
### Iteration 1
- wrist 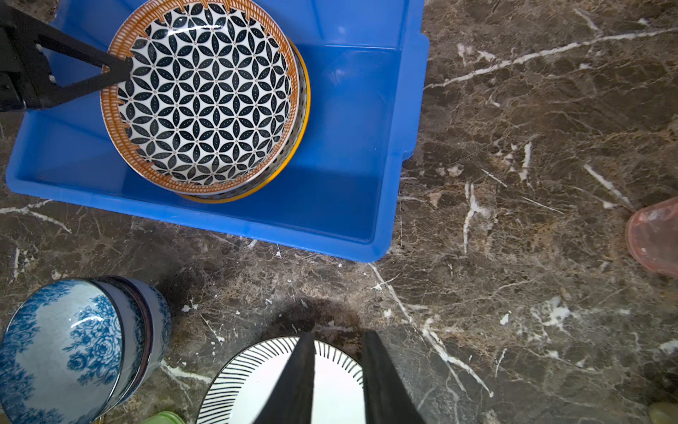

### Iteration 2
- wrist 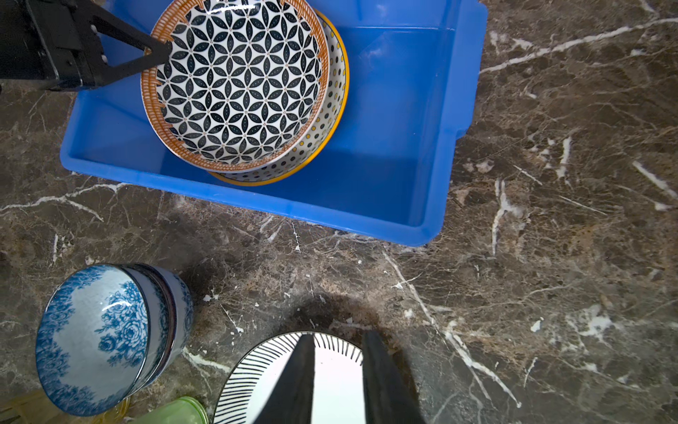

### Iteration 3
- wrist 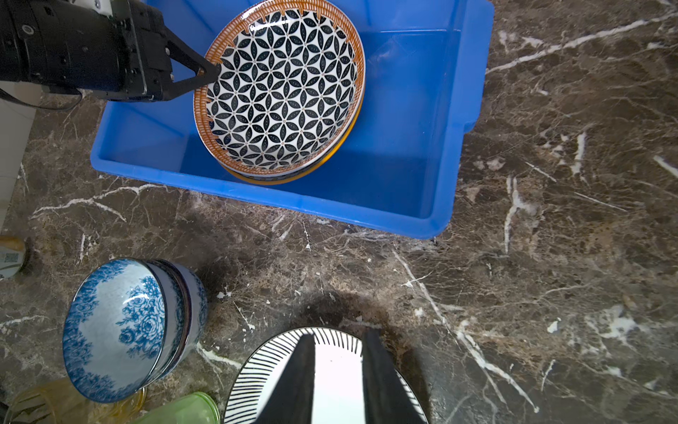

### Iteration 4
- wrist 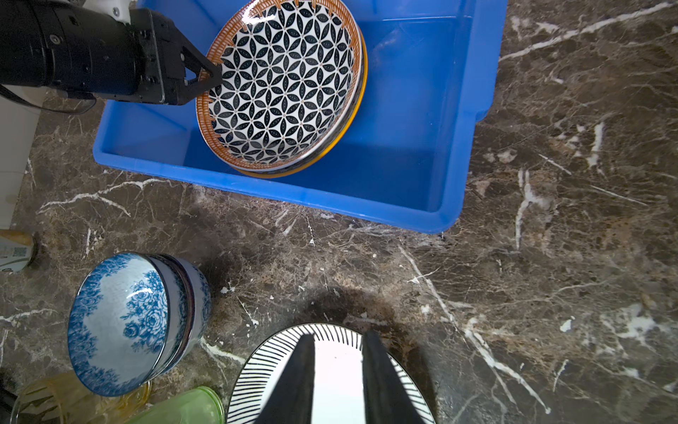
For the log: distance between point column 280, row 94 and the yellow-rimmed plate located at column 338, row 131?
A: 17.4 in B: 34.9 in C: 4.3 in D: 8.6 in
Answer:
C
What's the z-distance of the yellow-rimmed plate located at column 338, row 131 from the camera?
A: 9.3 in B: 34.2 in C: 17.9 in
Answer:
A
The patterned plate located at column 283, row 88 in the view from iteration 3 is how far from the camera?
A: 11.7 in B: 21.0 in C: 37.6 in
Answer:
A
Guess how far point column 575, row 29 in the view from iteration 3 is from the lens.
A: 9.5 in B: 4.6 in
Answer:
A
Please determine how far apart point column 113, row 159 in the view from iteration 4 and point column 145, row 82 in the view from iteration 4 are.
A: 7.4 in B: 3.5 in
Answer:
B
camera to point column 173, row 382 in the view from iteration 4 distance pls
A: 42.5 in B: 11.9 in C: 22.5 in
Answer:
B
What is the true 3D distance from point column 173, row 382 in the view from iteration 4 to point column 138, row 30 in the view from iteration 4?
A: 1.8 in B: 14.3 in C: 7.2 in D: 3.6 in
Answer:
B
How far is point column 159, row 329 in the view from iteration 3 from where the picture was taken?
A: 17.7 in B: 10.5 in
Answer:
B
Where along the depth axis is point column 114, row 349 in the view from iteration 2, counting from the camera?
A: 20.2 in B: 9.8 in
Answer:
B
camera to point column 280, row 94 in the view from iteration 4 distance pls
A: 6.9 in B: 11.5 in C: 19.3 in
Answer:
B
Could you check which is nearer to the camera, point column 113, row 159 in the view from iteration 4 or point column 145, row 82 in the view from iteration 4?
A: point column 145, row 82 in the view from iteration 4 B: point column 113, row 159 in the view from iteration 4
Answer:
A
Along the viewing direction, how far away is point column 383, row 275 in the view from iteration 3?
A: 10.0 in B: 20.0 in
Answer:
A
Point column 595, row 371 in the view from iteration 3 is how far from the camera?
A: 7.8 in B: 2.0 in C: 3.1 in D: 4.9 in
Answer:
A
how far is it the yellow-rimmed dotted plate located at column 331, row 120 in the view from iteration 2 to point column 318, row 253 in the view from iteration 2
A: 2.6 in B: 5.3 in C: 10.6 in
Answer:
B
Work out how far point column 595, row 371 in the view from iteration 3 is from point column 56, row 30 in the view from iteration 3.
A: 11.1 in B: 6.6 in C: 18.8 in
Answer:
C
